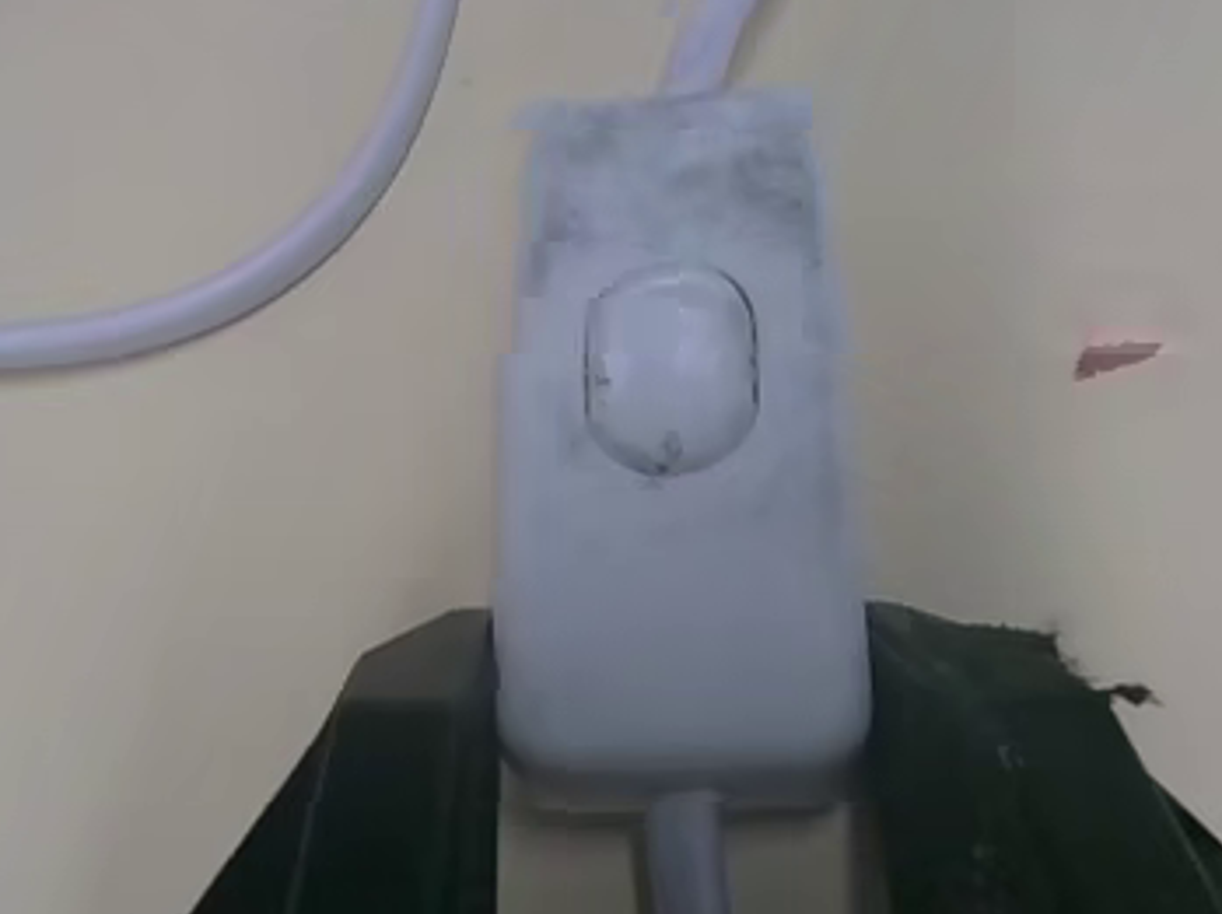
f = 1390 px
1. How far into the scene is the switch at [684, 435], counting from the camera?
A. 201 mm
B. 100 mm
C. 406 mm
B
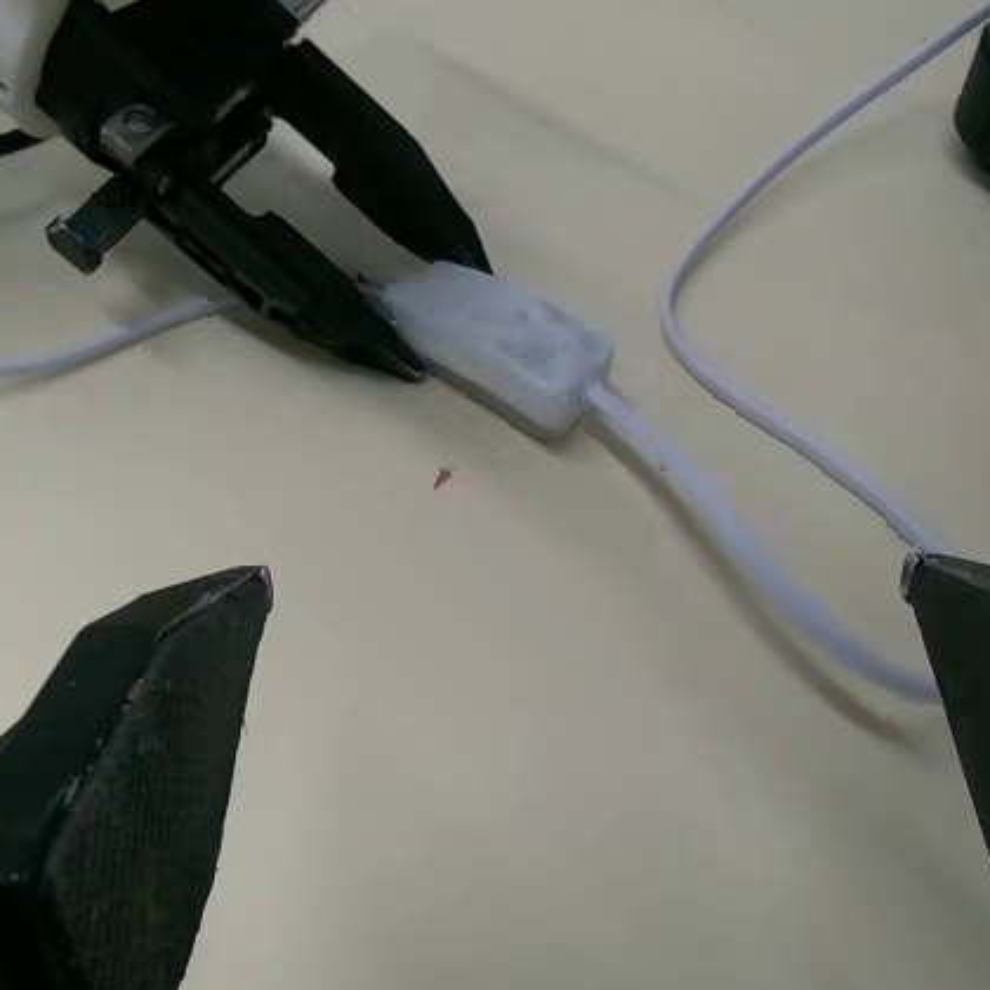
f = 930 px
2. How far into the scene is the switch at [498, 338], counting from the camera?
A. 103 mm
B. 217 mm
B
